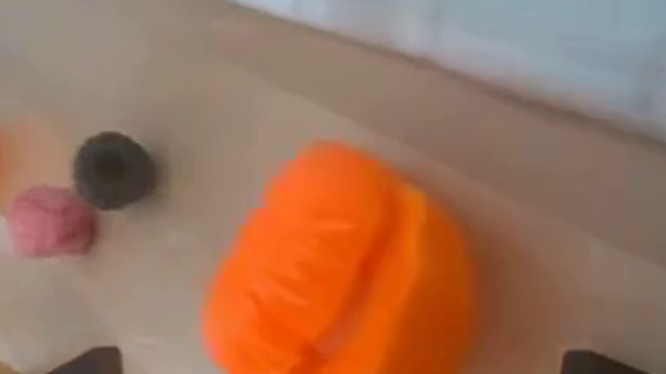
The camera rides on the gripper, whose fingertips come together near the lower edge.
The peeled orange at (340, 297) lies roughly 1.3 centimetres from the fingertips.
